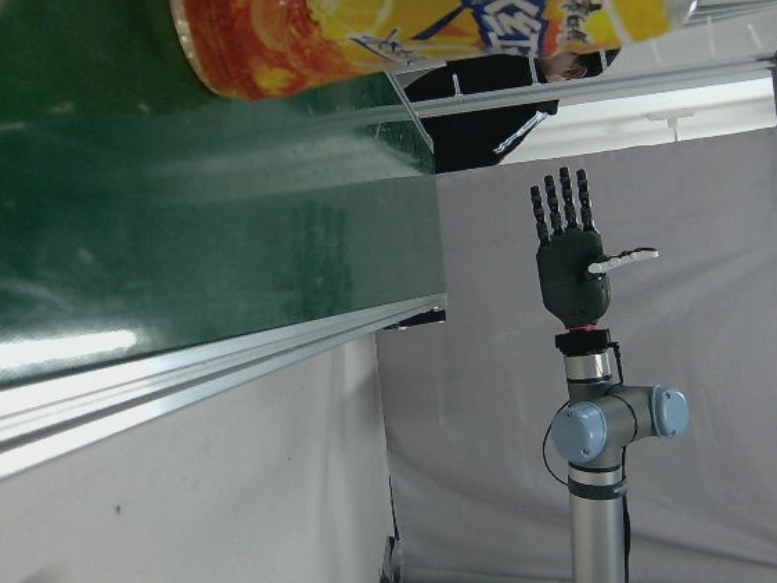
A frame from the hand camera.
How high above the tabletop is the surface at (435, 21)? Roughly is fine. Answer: It's 91 mm up.
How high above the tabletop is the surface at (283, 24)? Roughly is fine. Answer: Its height is 38 mm.
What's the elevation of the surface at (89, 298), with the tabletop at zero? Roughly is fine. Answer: Its height is 0 mm.
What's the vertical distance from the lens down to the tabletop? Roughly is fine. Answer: The camera is at 107 mm.
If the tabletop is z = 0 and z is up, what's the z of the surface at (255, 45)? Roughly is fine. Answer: It's 26 mm up.
